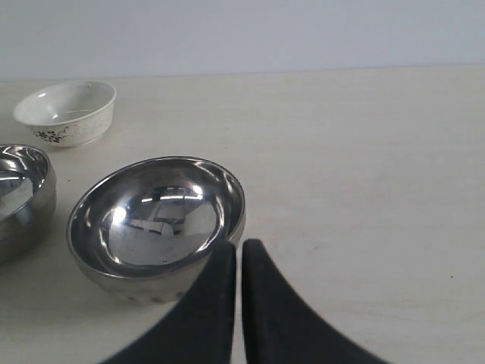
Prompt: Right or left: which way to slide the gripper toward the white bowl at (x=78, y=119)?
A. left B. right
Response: A

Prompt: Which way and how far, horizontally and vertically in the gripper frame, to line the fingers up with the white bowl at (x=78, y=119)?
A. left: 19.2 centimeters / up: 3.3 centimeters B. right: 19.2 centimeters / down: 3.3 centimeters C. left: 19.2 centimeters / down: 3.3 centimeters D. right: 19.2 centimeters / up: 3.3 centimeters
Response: C

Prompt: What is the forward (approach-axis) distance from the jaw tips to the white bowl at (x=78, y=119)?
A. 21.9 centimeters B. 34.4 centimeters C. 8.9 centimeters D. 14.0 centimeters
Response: B

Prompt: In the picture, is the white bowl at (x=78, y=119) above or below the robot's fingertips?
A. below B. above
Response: B

